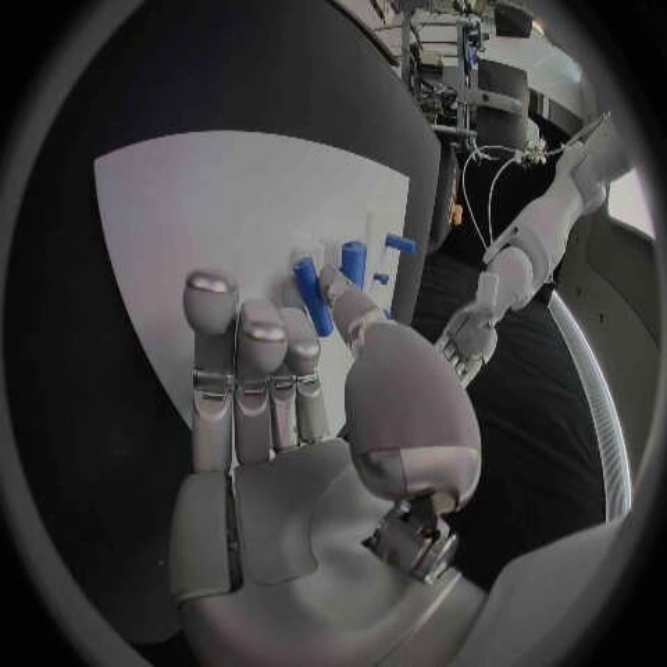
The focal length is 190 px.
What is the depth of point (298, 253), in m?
0.139
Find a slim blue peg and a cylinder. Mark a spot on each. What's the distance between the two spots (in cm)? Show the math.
Slim blue peg: pixel (311, 296), depth ≈ 14.0 cm
Cylinder: pixel (353, 261), depth ≈ 15.7 cm
Difference in the image plane ≈ 4.4 cm
Depth difference = 15.7 - 14.0 = 1.7 cm
Straight-line distance = √(difference in the image plane² + depth difference²) = √(4.4² + 1.7²) = 4.7 cm
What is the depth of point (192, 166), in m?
0.063
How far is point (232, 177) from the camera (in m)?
0.082
